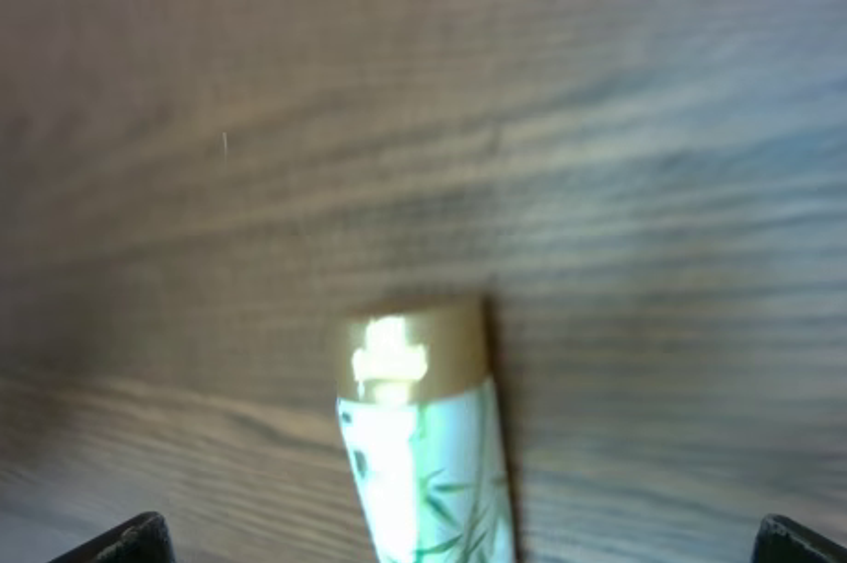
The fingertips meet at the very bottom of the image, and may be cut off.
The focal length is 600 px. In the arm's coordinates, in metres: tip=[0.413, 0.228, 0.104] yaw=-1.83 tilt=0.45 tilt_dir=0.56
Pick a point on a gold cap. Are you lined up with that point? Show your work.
Gold cap: at (409, 348)
Where the gripper would land: (570, 393)
Gap right in the picture ≈ -0.039 m
Gap up in the picture ≈ 0.020 m
Picture right, in the arm's axes = (cos(yaw), sin(yaw)) = (cos(-1.83), sin(-1.83)) = (-0.256, -0.967)
Picture up, in the arm's axes = (-sin(yaw), cos(yaw)) = (0.967, -0.256)
Move = gap right × picture right + gap up × picture up = -0.039 × (-0.256, -0.967) + 0.020 × (0.967, -0.256) = (0.029, 0.033) m
Target = tip + move = (0.413, 0.228) + (0.029, 0.033) = (0.442, 0.261) m
Distance to move = √(0.029² + 0.033²) = 0.044 m
Lined up (within 0.02 m)? 0.044 ≥ 0.02, so no
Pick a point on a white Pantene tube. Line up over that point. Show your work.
White Pantene tube: at (417, 396)
Where the gripper would land: (570, 393)
Gap right in the picture ≈ -0.037 m
Gap up in the picture ≈ 0.006 m
Picture right, in the arm's axes = (cos(yaw), sin(yaw)) = (cos(-1.83), sin(-1.83)) = (-0.256, -0.967)
Picture up, in the arm's axes = (-sin(yaw), cos(yaw)) = (0.967, -0.256)
Move = gap right × picture right + gap up × picture up = -0.037 × (-0.256, -0.967) + 0.006 × (0.967, -0.256) = (0.015, 0.034) m
Target = tip + move = (0.413, 0.228) + (0.015, 0.034) = (0.428, 0.262) m
Distance to move = √(0.015² + 0.034²) = 0.037 m
Lined up to begin with (within 0.02 m)? 0.037 ≥ 0.02, so no
